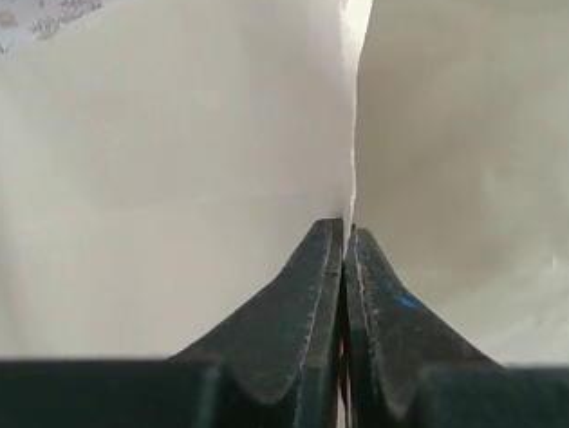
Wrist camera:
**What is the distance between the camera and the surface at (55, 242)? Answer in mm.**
around 216 mm

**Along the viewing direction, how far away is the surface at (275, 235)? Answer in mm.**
around 159 mm

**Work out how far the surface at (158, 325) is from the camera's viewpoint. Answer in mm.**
around 192 mm

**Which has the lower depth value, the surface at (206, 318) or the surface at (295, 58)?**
the surface at (295, 58)

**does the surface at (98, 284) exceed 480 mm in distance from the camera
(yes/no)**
no

